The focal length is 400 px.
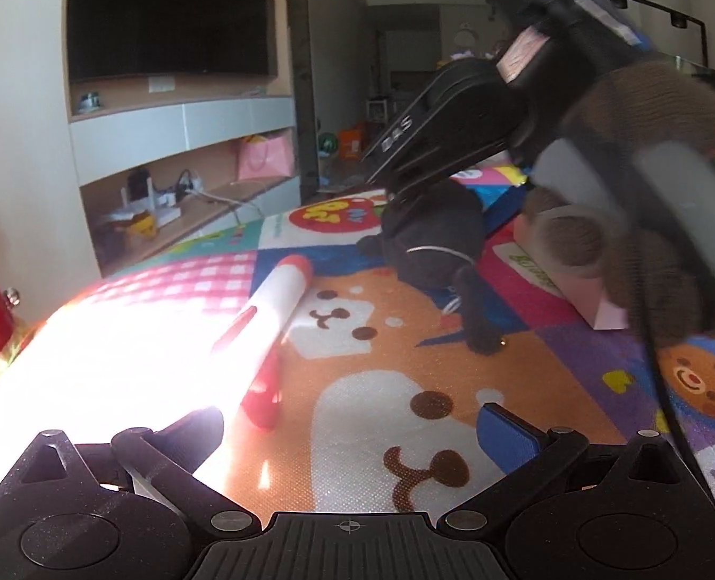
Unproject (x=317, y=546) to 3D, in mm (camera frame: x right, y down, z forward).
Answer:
(-6, 40, 52)

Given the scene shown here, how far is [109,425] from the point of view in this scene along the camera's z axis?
0.608 ft

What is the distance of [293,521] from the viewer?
2.29 inches

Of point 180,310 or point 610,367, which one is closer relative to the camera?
point 610,367

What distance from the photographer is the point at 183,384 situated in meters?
0.218

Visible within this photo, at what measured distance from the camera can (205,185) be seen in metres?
2.001

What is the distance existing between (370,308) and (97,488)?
0.801 feet

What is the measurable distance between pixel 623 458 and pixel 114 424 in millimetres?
234

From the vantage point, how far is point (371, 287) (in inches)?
12.81

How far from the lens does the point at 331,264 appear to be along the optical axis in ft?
1.202

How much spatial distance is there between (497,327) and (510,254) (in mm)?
149

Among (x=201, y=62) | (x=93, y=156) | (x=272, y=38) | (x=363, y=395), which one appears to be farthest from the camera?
(x=272, y=38)

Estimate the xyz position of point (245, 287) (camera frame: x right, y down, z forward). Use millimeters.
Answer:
(-94, -3, 327)

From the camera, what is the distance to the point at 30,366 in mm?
247

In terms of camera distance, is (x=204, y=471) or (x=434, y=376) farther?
(x=434, y=376)

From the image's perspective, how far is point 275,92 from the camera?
2208 mm

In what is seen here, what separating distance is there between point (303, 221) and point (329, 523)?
0.432m

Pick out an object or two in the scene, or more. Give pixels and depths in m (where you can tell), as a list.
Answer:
- pink box [608,304]
- brown knit glove [656,118]
- black plush toy [432,246]: 0.244 m
- red-and-white marker [273,325]: 0.239 m
